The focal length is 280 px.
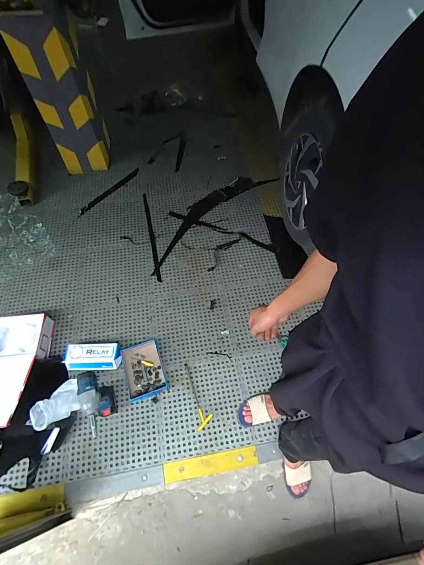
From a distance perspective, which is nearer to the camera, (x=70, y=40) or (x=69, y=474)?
(x=69, y=474)

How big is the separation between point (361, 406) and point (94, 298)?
1.43 m

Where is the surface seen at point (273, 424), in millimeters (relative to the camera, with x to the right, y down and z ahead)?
(263, 614, 1214)

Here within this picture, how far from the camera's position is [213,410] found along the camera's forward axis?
125.2cm

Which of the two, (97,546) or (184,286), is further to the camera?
(184,286)

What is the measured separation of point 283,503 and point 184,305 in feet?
3.16

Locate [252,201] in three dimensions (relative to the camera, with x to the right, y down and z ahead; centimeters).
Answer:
(27.7, -54.9, 192.1)

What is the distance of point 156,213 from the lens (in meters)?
1.86

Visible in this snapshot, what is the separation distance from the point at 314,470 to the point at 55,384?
1.18 meters

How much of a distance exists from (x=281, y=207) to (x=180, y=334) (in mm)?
1069

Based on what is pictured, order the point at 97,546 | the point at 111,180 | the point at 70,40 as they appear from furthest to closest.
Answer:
the point at 111,180
the point at 70,40
the point at 97,546

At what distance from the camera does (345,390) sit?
1.359ft

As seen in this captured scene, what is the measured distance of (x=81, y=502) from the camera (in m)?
1.10

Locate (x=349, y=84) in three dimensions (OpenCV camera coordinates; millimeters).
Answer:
(544, -783, 1113)

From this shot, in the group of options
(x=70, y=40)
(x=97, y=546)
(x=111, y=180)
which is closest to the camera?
(x=97, y=546)

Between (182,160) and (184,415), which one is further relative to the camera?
(182,160)

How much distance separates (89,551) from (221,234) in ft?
5.18

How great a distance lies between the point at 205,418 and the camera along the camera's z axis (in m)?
1.22

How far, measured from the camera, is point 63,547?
105.2 cm

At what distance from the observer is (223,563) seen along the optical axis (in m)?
1.05

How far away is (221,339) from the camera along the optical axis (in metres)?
1.43

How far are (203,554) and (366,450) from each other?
98.2 cm

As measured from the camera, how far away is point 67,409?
1227mm
